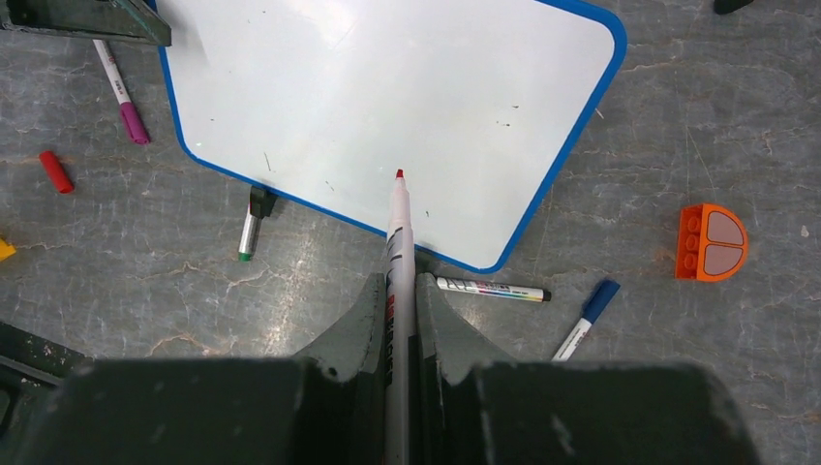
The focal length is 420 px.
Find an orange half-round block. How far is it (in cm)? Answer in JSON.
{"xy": [711, 254], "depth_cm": 33.6}
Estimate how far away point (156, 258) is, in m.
0.389
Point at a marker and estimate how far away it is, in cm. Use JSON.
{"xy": [608, 286], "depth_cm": 35.9}
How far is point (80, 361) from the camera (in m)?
0.388
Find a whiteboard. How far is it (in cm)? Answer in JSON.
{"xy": [332, 91], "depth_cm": 27.8}
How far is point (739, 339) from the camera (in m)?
0.360
